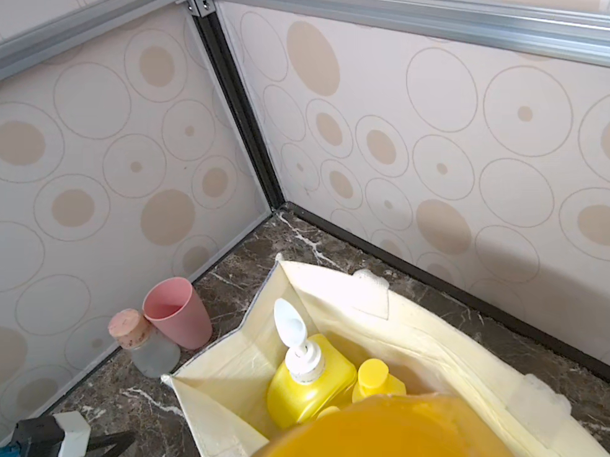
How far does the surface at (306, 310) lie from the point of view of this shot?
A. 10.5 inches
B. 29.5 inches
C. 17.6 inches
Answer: C
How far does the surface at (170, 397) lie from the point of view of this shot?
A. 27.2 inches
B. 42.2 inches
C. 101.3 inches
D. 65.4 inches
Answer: A
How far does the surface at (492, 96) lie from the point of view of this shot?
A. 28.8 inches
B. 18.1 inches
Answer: B
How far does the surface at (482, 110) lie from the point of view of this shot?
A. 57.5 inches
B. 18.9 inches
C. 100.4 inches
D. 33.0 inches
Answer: B
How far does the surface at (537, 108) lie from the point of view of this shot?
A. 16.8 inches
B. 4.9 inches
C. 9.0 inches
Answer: A
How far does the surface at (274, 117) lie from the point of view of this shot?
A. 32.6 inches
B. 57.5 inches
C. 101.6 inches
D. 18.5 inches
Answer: A
